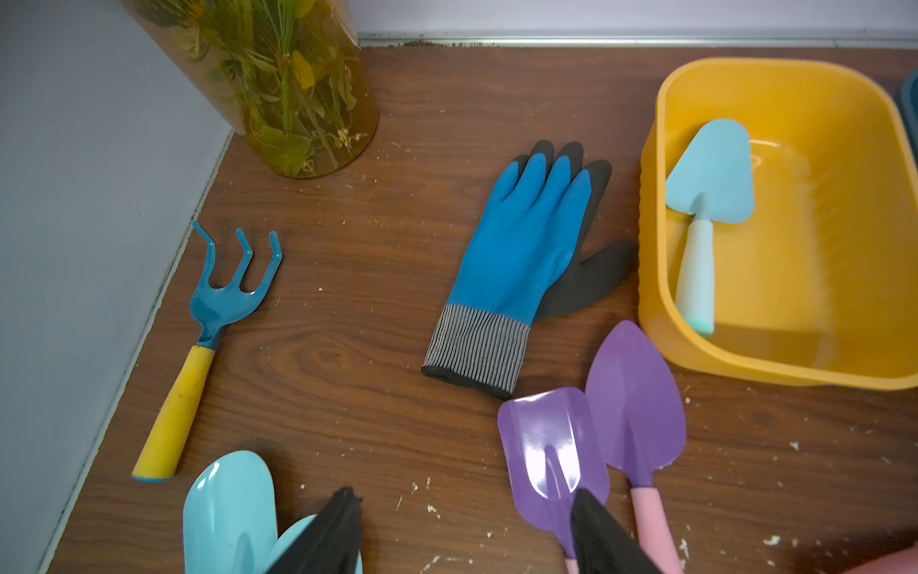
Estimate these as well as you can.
How far is the purple shovel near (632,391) from the fingertips along the camera's axes (x right, y down, z forward)? Express x, y, z in cm as the signed offset from the fingertips to it.
Answer:
(13.3, 0.9, 15.1)
from the fingertips to the blue glove, what's the x, y, z offset in cm? axes are x right, y down, z forward.
Answer:
(5.8, -10.4, 19.0)
